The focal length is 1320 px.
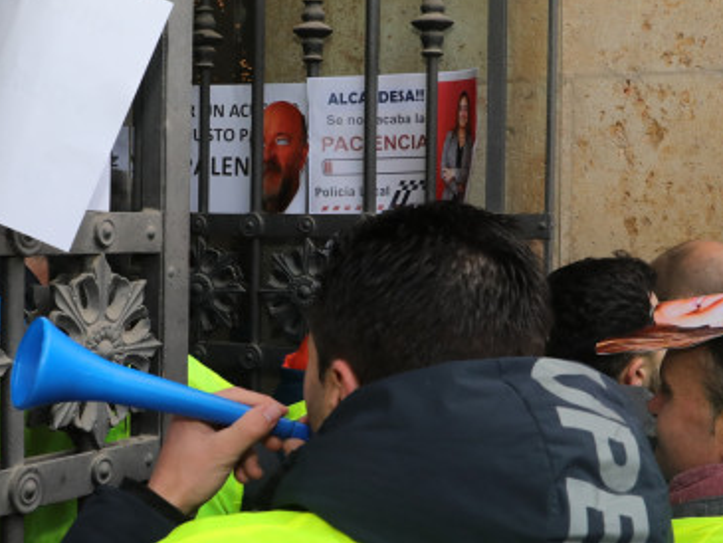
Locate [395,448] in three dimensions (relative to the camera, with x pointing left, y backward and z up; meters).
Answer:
(-0.04, -1.49, -0.20)

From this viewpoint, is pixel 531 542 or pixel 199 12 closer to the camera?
pixel 531 542

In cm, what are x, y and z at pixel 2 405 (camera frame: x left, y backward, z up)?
(56, -201, -21)

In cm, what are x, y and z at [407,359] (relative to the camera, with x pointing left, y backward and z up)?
(-6, -177, -12)

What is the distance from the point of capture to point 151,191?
7.43 feet

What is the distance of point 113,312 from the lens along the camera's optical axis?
2133 mm

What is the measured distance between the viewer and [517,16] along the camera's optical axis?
12.7ft

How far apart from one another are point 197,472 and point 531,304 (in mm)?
530

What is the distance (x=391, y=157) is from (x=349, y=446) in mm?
2280

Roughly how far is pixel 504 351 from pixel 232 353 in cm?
206

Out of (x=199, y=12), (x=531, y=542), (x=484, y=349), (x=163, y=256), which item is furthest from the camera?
(x=199, y=12)

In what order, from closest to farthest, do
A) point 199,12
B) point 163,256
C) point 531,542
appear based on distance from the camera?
point 531,542 < point 163,256 < point 199,12

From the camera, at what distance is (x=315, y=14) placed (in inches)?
138

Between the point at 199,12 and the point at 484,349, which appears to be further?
the point at 199,12

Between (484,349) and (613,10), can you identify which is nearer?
(484,349)

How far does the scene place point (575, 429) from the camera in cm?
149

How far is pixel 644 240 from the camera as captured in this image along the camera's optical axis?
147 inches

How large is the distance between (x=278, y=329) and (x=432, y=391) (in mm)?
2245

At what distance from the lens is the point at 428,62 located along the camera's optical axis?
3.52 metres

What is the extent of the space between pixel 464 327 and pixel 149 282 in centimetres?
71

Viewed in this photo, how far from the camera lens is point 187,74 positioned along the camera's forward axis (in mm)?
2315

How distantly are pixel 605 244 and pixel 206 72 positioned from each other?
4.01ft

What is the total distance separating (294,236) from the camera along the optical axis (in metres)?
3.65
